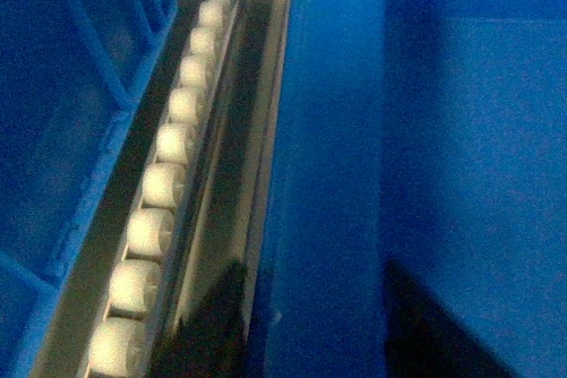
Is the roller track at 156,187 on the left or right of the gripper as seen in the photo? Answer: left
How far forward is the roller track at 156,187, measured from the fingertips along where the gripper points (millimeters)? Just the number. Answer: 191
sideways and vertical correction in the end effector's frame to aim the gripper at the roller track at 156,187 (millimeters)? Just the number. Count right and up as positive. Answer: (-88, -97)
